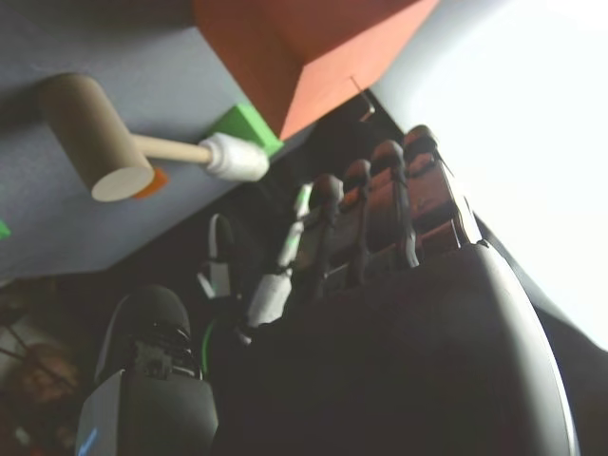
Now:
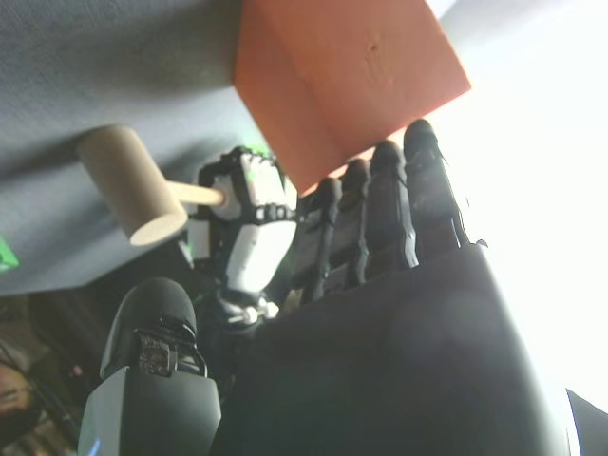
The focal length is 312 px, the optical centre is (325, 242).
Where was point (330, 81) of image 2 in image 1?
out of view
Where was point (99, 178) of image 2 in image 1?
[60, 129]
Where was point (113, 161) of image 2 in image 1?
[72, 111]
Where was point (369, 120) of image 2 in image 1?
[326, 27]
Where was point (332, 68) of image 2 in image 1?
out of view
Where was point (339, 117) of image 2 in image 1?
[291, 26]
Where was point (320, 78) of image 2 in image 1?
out of view
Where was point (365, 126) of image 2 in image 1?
[322, 35]
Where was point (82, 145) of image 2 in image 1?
[42, 98]
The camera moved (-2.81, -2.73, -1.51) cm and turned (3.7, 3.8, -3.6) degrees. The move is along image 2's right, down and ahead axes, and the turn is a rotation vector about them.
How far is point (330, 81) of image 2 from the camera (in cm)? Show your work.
Match in image 1: out of view, so can't triangulate
Depth by eye ≈ 17.2 cm
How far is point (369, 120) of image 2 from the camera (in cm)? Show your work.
Match in image 1: (326, 27)
Lens distortion: small
Without the rotation = (326, 27) rotated by (-3.7, -3.8, 3.6) degrees = (318, 55)
Parallax in y = 55 - 120 = -65 px
Pixels from centre = 55 - 242 = -187 px
Depth = (focal length · move down - pixels from centre · move ahead) / parallax = (312 · (-2.73) - (-187) · (-1.51)) / (-65) = (-851.76 - 282.37) / (-65) = -1134.13 / (-65) = 17.4 cm
